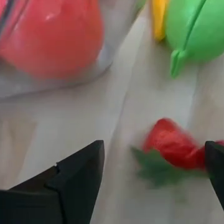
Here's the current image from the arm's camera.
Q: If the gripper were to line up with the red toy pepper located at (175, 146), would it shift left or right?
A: Right
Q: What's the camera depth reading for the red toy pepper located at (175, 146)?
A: 11.8 cm
